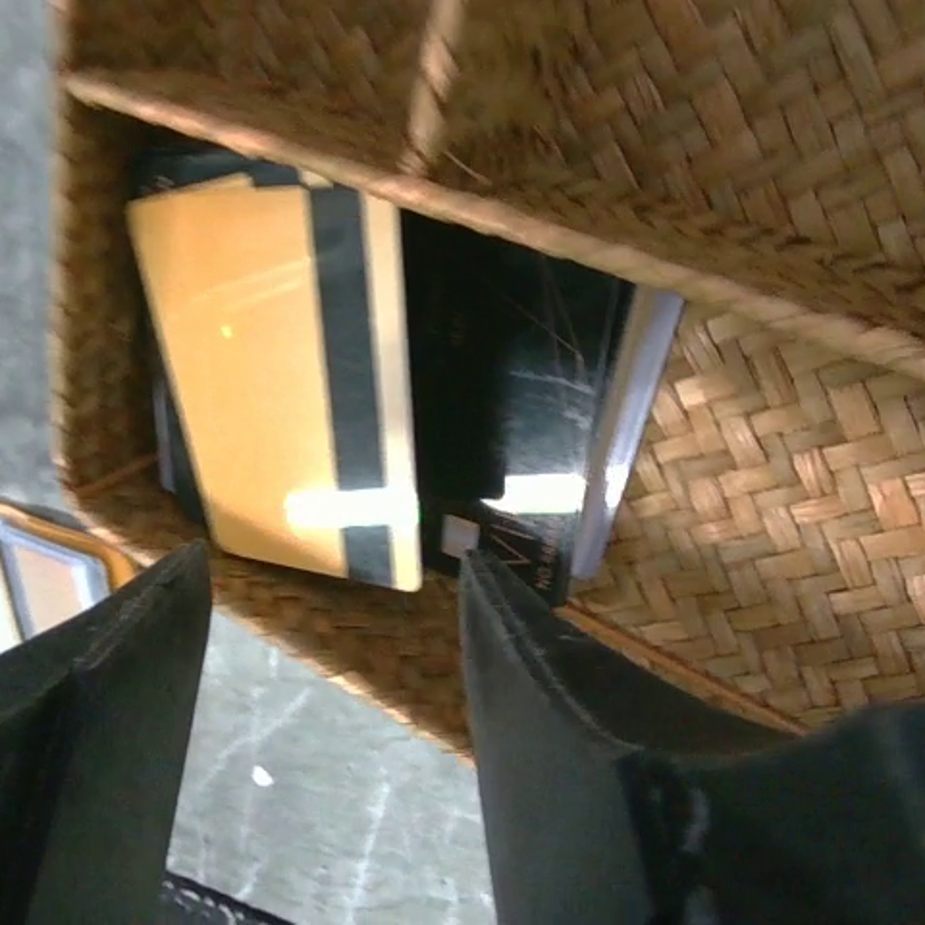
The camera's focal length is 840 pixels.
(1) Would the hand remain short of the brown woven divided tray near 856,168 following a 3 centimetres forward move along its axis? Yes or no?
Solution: Yes
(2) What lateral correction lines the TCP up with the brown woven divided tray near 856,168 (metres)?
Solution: 0.094 right
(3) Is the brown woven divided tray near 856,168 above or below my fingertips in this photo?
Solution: Above
